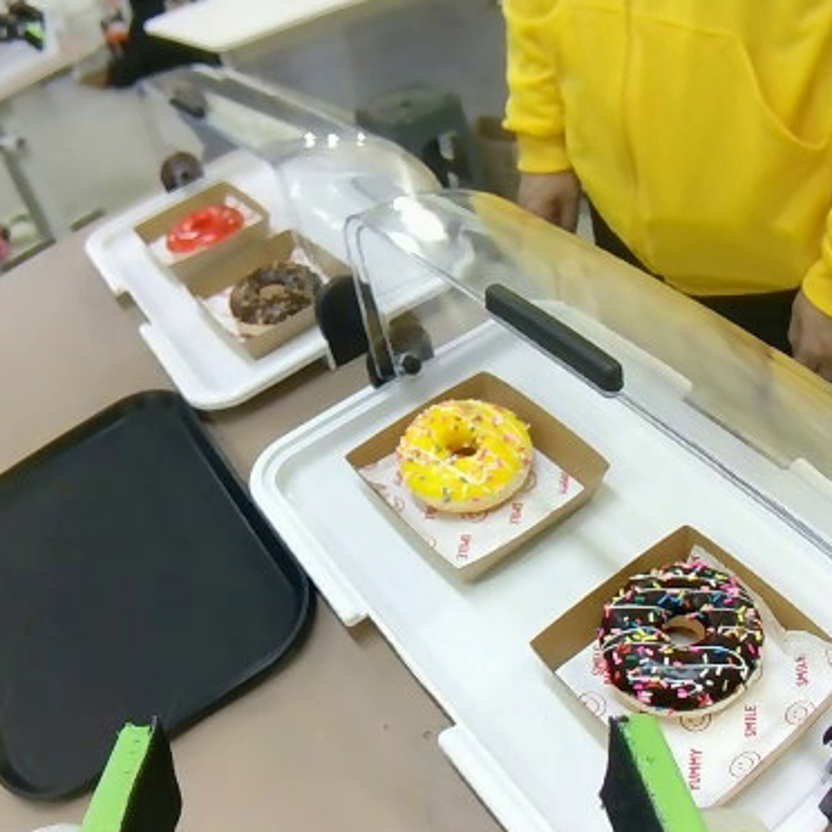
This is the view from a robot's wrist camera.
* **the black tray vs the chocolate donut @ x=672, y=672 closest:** chocolate donut
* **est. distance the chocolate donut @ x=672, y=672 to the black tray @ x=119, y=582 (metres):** 0.46
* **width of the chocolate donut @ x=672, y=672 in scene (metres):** 0.09
